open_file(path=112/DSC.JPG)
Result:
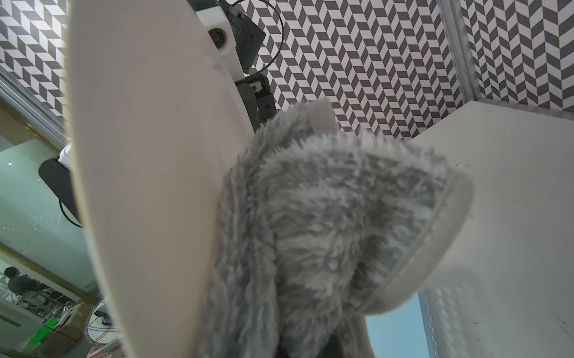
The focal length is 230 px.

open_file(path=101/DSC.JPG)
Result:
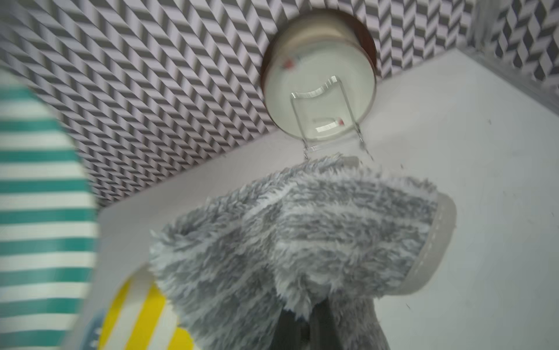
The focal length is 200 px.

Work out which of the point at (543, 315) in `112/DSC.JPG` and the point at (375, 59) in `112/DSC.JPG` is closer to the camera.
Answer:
The point at (543, 315) in `112/DSC.JPG` is nearer.
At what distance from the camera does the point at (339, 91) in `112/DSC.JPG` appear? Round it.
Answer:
65 centimetres or so.
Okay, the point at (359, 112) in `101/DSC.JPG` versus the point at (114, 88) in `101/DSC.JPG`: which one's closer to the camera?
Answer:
It's the point at (359, 112) in `101/DSC.JPG`.
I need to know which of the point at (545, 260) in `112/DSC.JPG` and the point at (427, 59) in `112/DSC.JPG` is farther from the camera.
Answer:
The point at (427, 59) in `112/DSC.JPG` is further away.
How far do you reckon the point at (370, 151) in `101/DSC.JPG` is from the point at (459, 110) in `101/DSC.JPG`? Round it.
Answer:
About 16 centimetres, straight-line.
